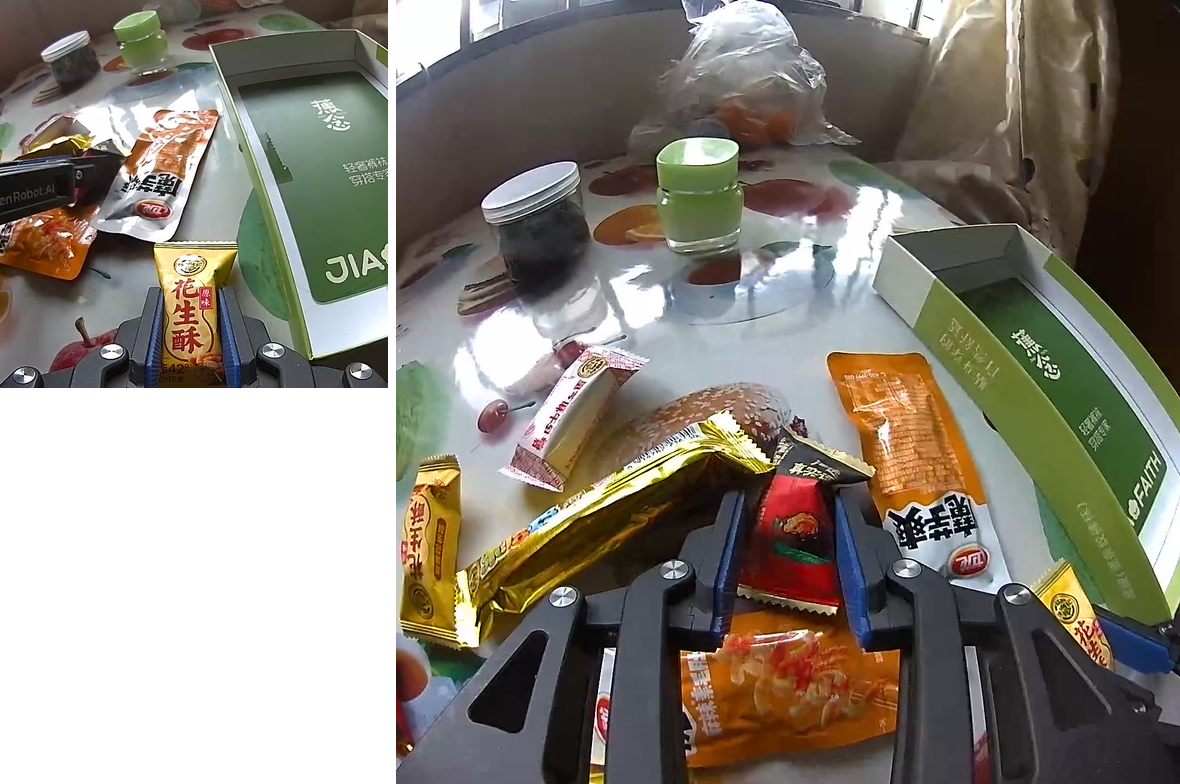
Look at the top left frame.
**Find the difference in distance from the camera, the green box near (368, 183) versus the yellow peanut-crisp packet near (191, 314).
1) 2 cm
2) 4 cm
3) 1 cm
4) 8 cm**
2

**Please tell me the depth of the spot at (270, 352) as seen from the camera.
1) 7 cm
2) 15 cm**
1

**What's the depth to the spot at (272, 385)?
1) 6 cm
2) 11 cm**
1

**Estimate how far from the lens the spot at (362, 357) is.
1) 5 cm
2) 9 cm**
2

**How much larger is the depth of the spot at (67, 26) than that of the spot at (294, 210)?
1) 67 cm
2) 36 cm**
2

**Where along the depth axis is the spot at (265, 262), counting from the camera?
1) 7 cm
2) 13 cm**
2

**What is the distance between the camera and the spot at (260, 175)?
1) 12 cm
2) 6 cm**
1

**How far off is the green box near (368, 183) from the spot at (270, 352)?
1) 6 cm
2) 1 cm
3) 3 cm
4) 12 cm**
4

